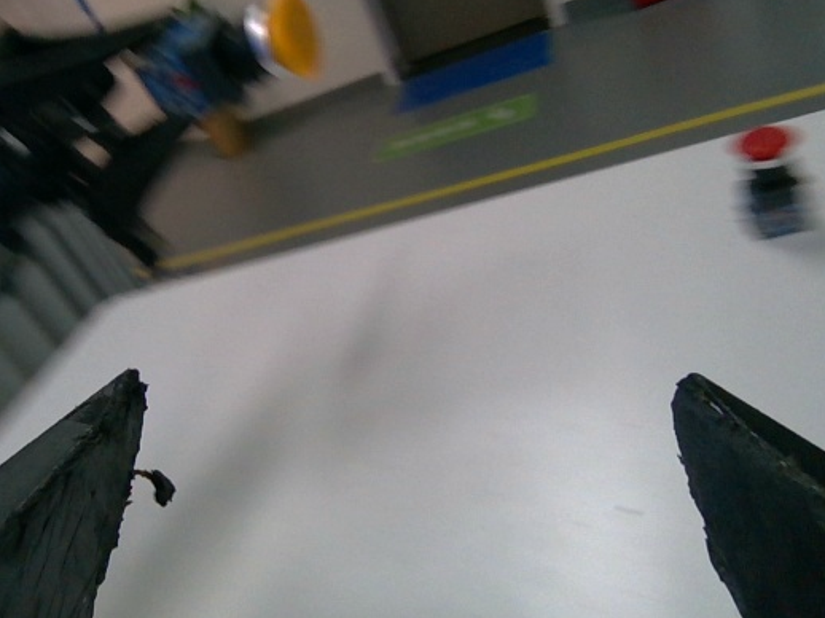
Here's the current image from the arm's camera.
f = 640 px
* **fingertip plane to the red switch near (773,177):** 12.7in
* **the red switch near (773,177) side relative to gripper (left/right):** right
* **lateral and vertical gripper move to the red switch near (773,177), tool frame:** right 11.2in and down 4.1in
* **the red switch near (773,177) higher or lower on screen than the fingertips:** higher
